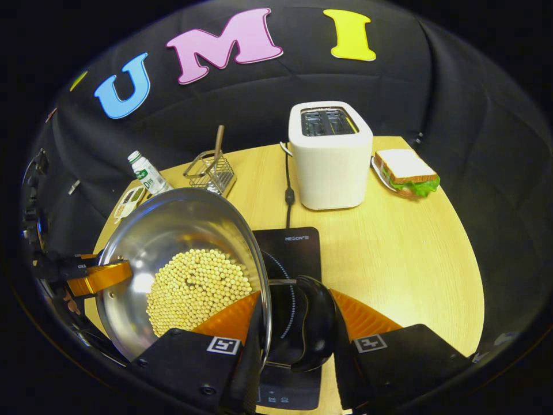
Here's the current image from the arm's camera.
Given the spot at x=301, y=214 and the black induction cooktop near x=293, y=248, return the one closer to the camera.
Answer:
the black induction cooktop near x=293, y=248
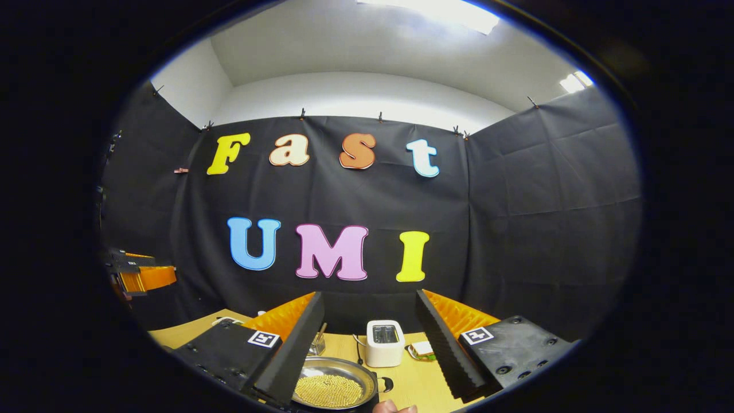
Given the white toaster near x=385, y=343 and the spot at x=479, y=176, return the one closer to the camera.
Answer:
the white toaster near x=385, y=343
